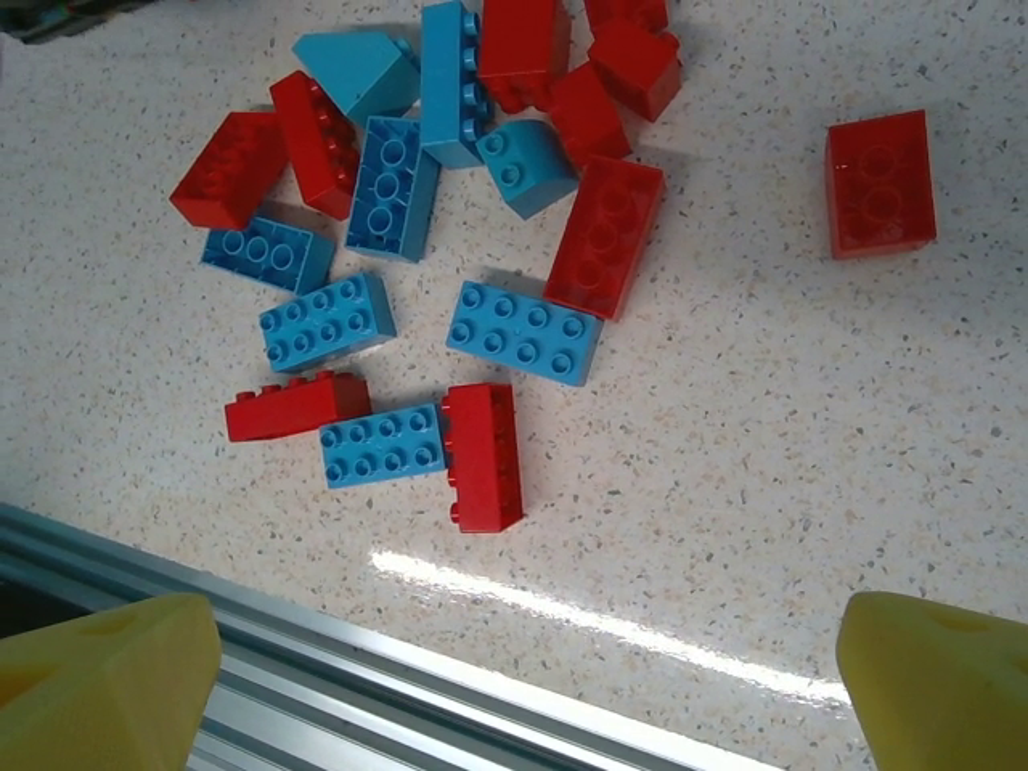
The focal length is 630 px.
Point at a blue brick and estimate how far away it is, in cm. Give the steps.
Pixel: (534, 336)
Edges: (454, 311), (591, 353)
Apparent span = √((591 − 454)² + (353 − 311)²) = 143 px
Physical span ≈ 6.5 cm
Distance from the camera = focal length × physical span / apparent span = 630 × 6.5 / 143 = 28.6 cm
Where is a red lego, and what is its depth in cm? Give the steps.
Pixel: (876, 159)
Edges: (872, 119), (886, 254)
Apparent span = √((886 − 872)² + (254 − 119)²) = 136 px
Physical span ≈ 5.0 cm
Distance from the camera = focal length × physical span / apparent span = 630 × 5.0 / 136 = 23.2 cm
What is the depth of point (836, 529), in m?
0.253
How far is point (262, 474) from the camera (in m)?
0.339
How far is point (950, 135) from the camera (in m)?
0.243
